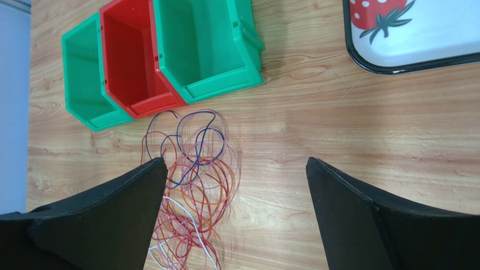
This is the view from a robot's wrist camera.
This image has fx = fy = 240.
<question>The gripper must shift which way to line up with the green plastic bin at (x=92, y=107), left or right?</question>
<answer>left</answer>
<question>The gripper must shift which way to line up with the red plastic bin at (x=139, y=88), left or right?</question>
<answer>left</answer>
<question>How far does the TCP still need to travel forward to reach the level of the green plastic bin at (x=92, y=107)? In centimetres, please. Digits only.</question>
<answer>25.2</answer>
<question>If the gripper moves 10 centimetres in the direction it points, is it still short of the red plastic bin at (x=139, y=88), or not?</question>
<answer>yes</answer>
